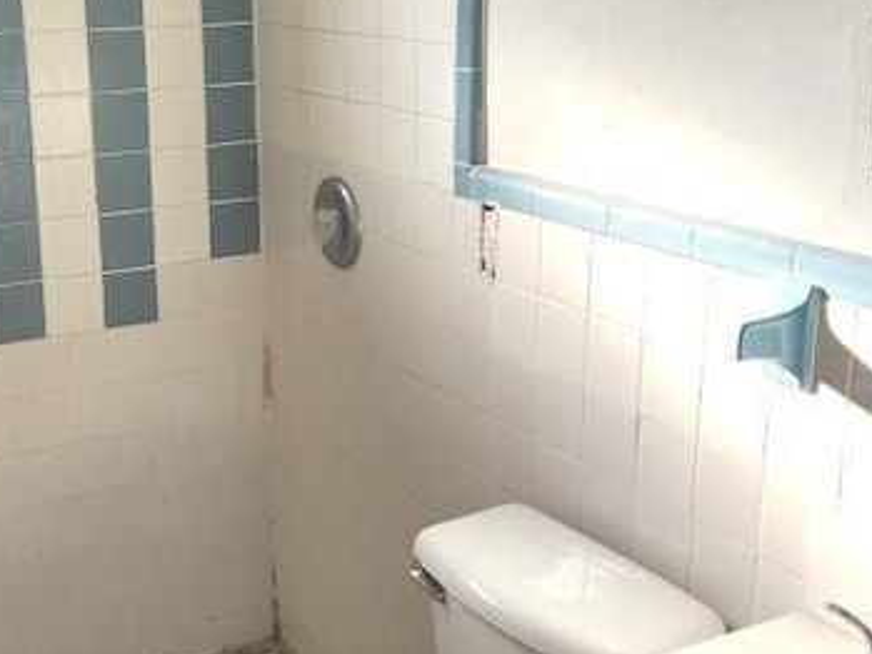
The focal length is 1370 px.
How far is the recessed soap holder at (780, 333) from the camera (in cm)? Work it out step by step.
Edges: (810, 286), (811, 392)
True span ~ 11.4 cm
Span in the image = sqrt((811 - 810)**2 + (392 - 286)**2) = 106 px
Depth = focal length * true span / span in the image = 1370 * 11.4 / 106 = 147.3 cm
